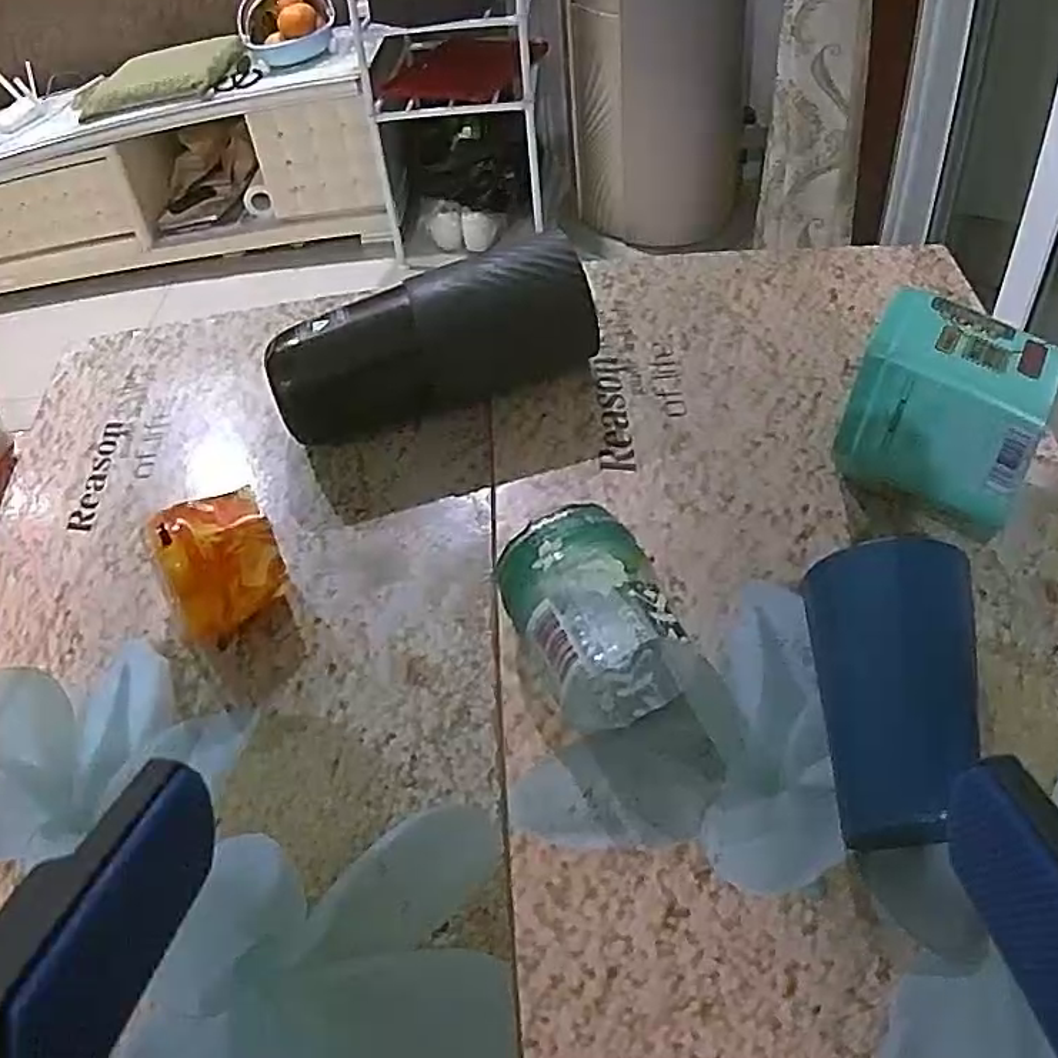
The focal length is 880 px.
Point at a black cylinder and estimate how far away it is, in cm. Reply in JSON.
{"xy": [477, 327], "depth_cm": 44.2}
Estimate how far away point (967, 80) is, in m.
1.324
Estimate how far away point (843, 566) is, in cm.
33.9
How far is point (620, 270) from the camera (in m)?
0.562
